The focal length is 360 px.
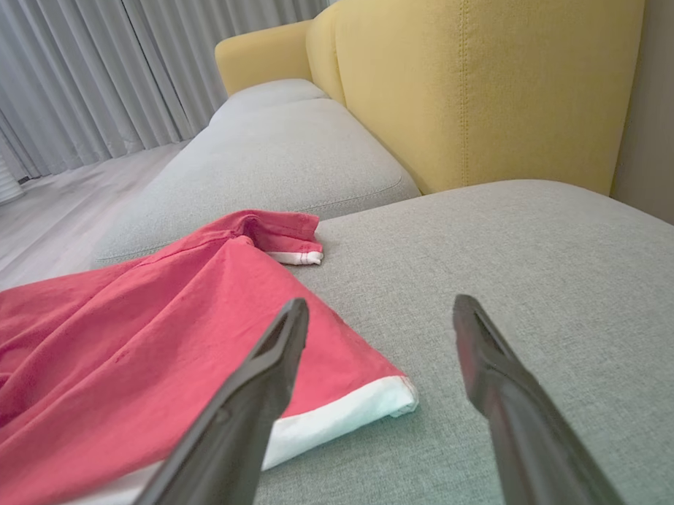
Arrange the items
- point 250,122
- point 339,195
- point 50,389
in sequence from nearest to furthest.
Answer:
point 50,389 < point 339,195 < point 250,122

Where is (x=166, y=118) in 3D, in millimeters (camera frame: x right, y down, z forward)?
(-1447, -1137, 3312)

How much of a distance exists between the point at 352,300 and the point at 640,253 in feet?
0.736

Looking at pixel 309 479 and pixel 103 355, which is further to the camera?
pixel 103 355

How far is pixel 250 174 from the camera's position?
0.674 metres

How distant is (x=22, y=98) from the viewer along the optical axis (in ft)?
10.203

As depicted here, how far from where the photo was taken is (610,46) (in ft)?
1.536

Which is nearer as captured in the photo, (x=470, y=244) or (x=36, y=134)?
(x=470, y=244)

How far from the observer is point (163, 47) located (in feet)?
10.144

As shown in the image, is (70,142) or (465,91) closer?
(465,91)

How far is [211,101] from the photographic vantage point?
3305mm

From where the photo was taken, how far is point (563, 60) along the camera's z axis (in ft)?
1.542

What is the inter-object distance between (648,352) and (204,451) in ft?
0.742

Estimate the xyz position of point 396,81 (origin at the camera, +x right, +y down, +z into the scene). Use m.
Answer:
(0.117, -0.331, 0.712)

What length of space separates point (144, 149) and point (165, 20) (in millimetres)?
1034

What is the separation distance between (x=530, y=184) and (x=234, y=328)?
0.370 metres

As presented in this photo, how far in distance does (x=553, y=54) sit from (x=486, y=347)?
0.543 m

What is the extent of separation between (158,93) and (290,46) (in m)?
1.420

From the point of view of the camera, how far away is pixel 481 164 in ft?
1.778

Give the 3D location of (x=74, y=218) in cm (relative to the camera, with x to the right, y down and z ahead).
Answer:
(-136.1, -17.3, 201.9)

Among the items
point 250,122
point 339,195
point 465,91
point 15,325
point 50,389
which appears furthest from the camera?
point 250,122

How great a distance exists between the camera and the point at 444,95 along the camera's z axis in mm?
530

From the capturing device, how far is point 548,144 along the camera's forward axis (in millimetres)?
523
